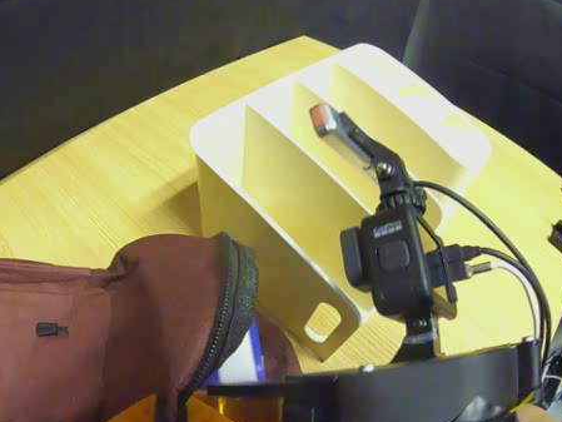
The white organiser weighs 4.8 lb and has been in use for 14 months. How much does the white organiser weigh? 4.8 lb
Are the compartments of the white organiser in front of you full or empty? The compartments you can see into look empty.
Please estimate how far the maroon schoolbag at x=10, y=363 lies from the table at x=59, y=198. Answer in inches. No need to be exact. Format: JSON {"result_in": 13}
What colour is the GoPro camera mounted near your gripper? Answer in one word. Black
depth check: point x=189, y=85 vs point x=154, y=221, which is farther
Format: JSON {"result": "point x=189, y=85"}
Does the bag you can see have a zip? Yes, the bag has a dark zip along its edge.
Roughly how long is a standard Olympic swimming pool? An Olympic swimming pool is 50 metres long.
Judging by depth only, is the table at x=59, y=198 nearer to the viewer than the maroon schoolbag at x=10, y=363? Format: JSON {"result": false}
